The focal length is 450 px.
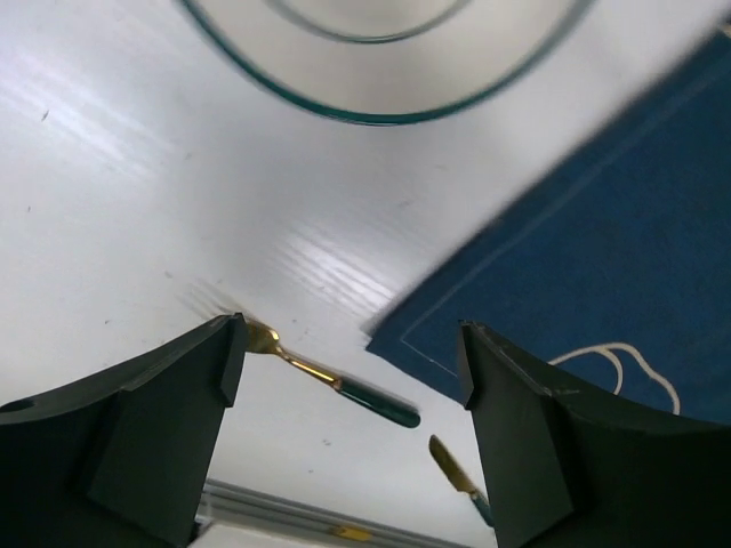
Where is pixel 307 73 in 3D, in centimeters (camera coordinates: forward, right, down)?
(19.2, -2.5, -8.8)

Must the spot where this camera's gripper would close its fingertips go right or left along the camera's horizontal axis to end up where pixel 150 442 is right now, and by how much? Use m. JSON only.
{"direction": "left", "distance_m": 0.038}

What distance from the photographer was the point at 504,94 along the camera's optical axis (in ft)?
0.69

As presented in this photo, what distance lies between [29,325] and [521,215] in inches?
11.01

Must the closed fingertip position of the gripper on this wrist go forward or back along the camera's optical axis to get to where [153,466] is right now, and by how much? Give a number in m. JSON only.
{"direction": "back", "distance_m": 0.057}

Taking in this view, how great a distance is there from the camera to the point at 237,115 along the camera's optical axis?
0.20m

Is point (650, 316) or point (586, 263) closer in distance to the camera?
point (586, 263)

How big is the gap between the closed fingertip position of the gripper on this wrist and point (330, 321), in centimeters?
13.0

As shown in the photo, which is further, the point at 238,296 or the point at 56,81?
the point at 238,296

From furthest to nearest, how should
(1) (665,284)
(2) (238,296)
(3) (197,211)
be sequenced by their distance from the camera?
(1) (665,284) > (2) (238,296) > (3) (197,211)

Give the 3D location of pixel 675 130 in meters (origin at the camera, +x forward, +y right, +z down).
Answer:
(0.237, 0.165, -0.079)

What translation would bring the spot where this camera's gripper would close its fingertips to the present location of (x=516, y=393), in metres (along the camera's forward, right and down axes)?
(-0.056, 0.038, 0.007)

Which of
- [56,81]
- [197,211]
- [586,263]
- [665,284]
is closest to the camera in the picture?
[56,81]

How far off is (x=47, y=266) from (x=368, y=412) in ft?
0.75

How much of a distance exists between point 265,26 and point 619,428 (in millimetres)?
185

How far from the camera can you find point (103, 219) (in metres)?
0.21

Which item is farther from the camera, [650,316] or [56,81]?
[650,316]

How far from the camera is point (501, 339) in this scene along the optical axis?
0.12 meters

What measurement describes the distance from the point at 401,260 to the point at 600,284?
0.14 metres

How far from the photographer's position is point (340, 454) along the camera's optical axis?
36.8 cm

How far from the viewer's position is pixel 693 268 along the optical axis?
303 millimetres

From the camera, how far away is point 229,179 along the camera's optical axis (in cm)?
21.4

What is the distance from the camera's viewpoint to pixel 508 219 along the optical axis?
253mm

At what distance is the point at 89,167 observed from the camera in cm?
19.9

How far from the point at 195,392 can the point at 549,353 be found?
28.3 centimetres

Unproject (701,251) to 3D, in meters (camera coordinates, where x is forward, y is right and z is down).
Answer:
(0.294, 0.223, -0.018)

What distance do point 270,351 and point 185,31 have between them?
0.18 metres
